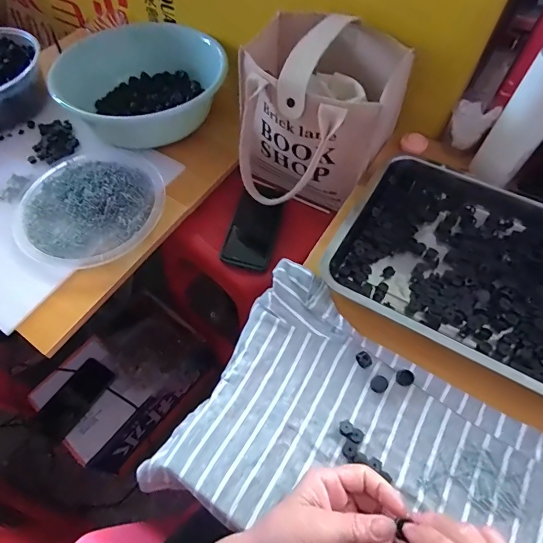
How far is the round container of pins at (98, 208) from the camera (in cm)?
60.4
